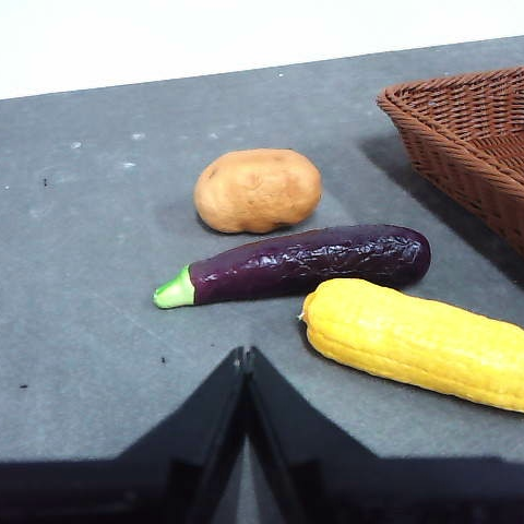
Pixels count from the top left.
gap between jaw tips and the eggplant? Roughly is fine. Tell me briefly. Around 0.17 m to the eggplant.
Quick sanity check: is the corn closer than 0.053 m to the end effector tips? no
